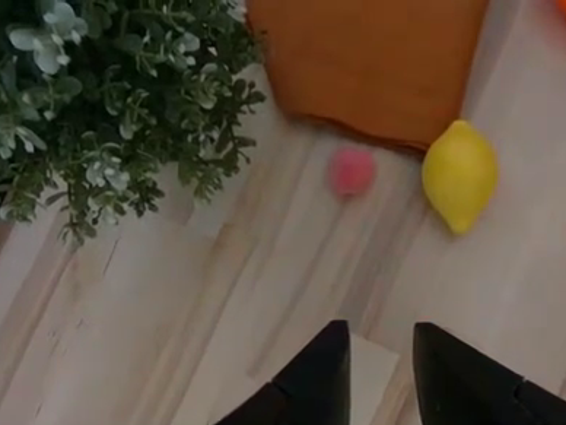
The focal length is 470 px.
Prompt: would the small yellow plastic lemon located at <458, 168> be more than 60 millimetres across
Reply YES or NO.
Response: NO

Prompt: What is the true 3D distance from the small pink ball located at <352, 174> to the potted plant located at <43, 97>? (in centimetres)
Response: approx. 17.0 centimetres

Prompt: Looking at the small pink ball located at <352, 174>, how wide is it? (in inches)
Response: approx. 1.1 inches

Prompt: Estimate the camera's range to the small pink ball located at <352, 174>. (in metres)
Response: approx. 0.288 metres

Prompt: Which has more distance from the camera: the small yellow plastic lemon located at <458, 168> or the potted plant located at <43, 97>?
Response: the small yellow plastic lemon

